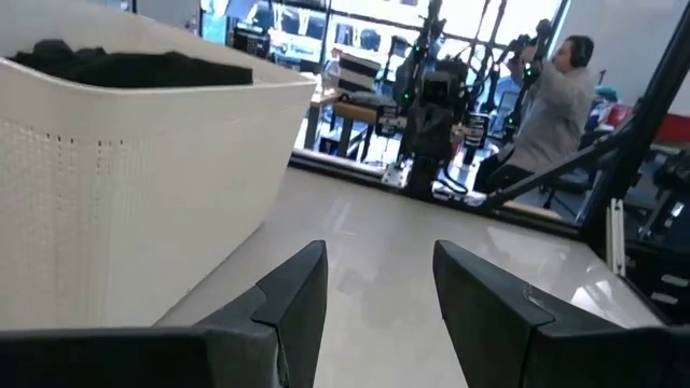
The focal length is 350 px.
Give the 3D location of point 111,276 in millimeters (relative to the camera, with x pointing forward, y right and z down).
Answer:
(219, -150, 50)

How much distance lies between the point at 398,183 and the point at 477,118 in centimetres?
24.5

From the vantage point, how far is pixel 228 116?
266 mm

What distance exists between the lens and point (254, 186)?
1.294 ft

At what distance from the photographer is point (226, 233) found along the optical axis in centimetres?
37.7

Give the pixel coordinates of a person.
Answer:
(544, 87)

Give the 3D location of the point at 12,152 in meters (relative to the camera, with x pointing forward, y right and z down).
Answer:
(0.172, -0.167, -0.023)

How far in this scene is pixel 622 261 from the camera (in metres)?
0.640

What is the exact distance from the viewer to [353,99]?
227.5 cm

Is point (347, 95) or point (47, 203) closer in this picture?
point (47, 203)

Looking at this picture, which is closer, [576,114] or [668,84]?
[668,84]

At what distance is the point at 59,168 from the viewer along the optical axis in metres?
0.174

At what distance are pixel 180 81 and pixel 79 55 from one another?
10.7 cm

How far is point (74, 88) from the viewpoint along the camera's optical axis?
16.1cm

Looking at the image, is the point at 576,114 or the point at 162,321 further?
the point at 576,114

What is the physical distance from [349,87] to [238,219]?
227.5 cm

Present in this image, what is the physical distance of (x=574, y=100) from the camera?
1.976 m

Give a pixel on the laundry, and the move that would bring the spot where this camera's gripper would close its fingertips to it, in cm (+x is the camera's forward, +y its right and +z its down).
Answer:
(128, 66), offset (27.6, -25.5, -16.6)

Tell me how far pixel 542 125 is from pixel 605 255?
165.4 centimetres
